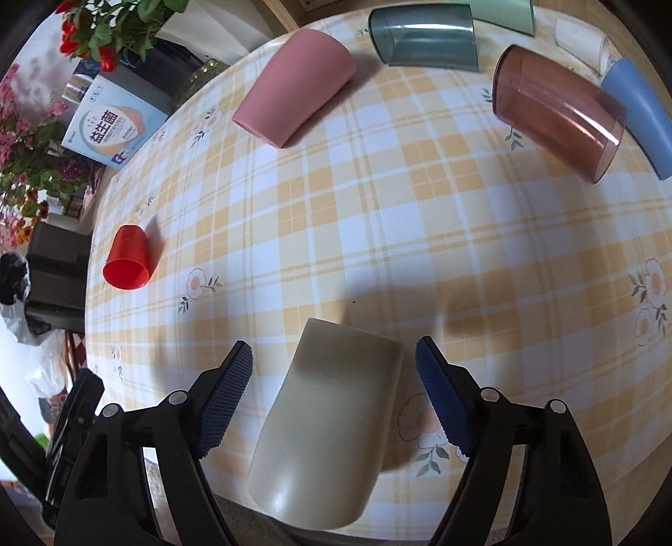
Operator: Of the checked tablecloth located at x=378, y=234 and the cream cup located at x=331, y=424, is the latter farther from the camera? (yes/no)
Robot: No.
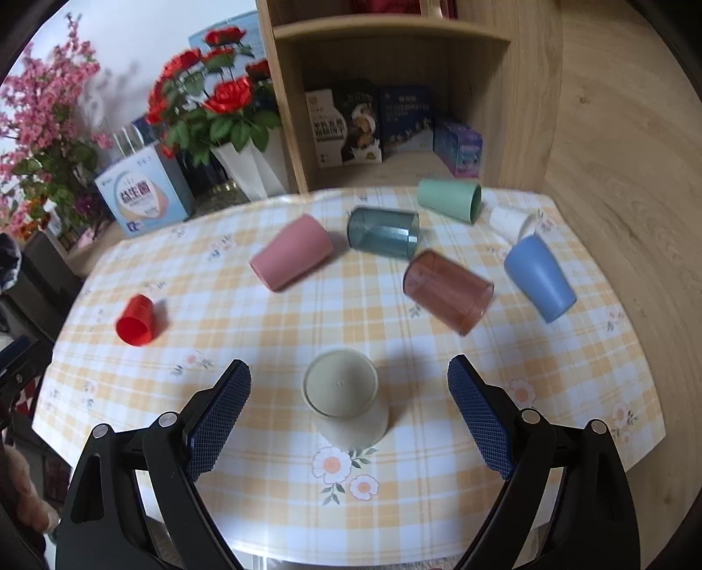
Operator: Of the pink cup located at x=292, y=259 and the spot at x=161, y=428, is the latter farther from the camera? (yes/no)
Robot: No.
